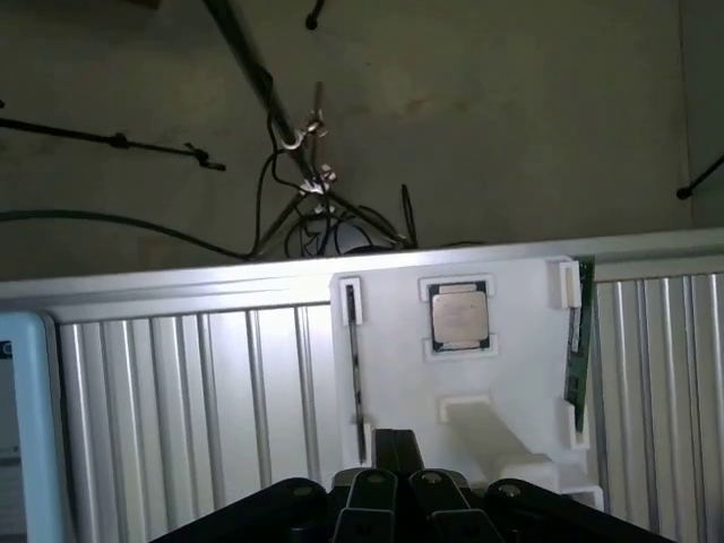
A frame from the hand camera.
What depth would a depth sensor at the camera report for point <640, 261>, in centimetres?
Answer:
36.2 cm
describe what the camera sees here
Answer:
A black gripper is over a silver work surface with a white fixture holding a CPU and what look like memory sticks, with stands and tangled cables on the floor beyond.
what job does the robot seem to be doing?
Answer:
It seems to be handling computer parts held in a fixture.
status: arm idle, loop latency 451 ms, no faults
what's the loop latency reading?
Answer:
451 ms
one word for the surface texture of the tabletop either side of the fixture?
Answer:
Ridged
Next: point <398, 44> or the ram at pixel <580, 341>, which is closer to the camera?
Answer:
the ram at pixel <580, 341>
Depth reading at the white holder at pixel <499, 373>, in centimetres?
Answer:
35.2 cm
